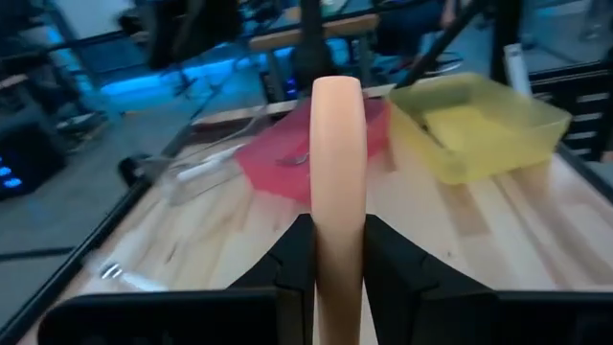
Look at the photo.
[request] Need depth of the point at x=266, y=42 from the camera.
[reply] About 1816 millimeters.
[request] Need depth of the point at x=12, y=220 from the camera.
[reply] About 2278 millimeters.
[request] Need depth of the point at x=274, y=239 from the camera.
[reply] About 433 millimeters.
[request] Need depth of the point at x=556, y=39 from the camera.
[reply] About 2903 millimeters.
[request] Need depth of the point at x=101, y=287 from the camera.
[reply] About 420 millimeters.
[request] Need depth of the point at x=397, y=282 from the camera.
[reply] About 65 millimeters.
